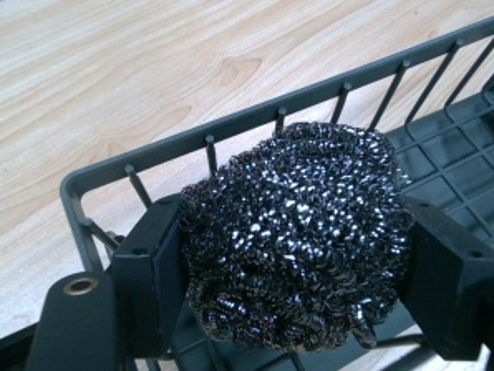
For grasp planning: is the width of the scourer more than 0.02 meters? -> Yes
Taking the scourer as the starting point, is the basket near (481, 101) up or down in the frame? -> Up
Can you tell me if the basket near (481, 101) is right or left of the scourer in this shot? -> Right
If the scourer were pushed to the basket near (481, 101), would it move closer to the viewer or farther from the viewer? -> Farther
